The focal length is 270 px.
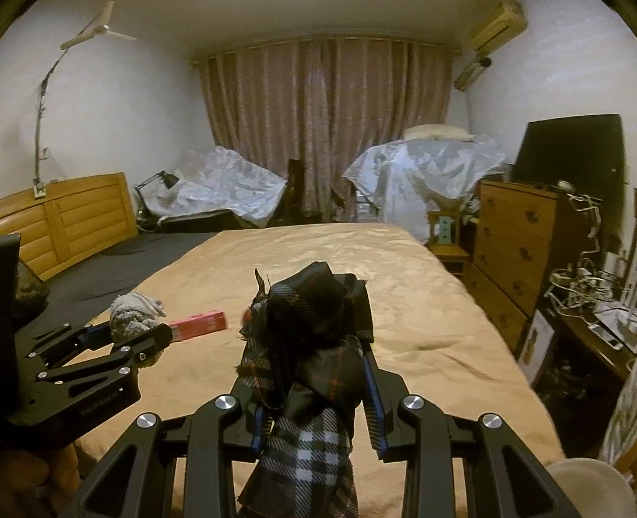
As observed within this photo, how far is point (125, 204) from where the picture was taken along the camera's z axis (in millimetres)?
1729

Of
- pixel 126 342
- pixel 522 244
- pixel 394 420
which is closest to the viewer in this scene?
pixel 394 420

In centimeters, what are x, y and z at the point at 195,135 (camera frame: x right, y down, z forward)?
(-144.0, -149.1, 272.2)

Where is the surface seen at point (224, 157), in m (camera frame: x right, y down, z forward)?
(-0.962, -1.069, 2.535)

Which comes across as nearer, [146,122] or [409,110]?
[146,122]

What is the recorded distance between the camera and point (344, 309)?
113 millimetres

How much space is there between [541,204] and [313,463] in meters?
1.443

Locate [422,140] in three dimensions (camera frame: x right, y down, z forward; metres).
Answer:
(0.962, -1.125, 2.215)

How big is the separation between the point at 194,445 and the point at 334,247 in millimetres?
1159

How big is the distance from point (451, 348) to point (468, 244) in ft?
5.695

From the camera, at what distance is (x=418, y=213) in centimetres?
206.8

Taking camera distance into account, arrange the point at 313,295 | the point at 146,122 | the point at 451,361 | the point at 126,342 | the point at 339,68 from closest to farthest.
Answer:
the point at 313,295, the point at 126,342, the point at 451,361, the point at 146,122, the point at 339,68

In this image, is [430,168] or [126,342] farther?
[430,168]

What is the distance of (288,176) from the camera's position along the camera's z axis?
2524mm

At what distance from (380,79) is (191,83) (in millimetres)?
2185

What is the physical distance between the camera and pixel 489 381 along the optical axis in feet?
1.195

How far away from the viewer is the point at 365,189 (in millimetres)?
2400

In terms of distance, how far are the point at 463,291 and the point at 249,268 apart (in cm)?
75.7

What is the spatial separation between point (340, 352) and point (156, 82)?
303.5 cm

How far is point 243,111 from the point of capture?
2627 millimetres

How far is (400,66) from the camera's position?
235.0 centimetres

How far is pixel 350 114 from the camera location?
2.567 metres

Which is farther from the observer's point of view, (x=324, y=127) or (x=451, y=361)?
(x=324, y=127)
